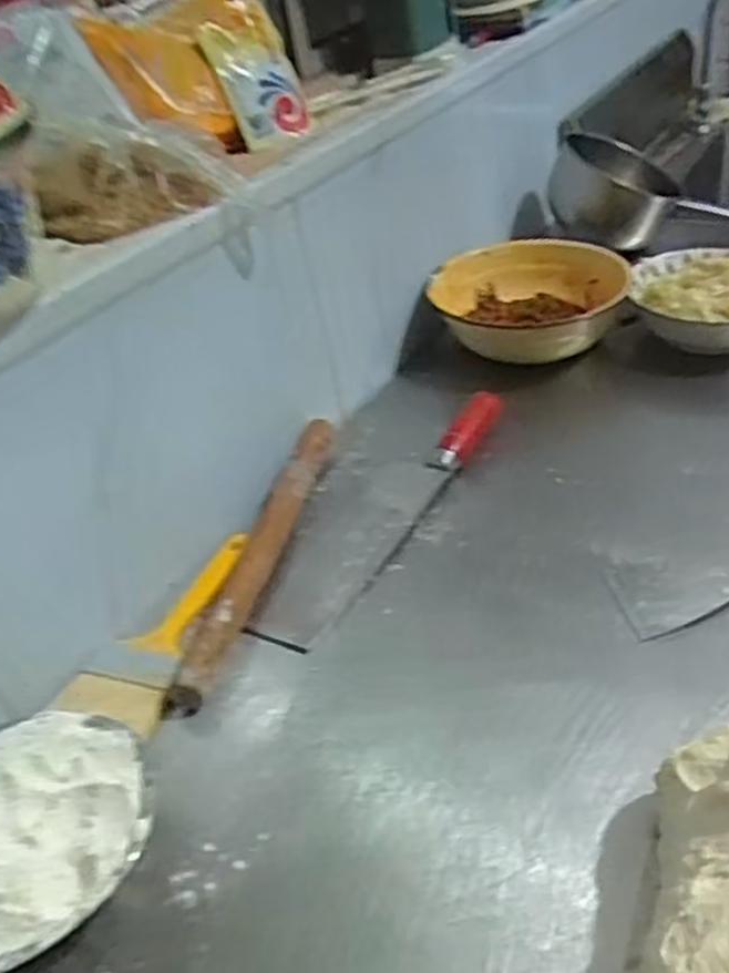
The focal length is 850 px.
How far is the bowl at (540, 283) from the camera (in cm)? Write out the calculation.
Opposite edges: (425, 294), (629, 294)
Physical size: about 22.0 cm
Size in the image = 629 - 425 = 204 px
Depth = focal length * physical size / size in the image = 850 * 22.0 / 204 = 91.7 cm
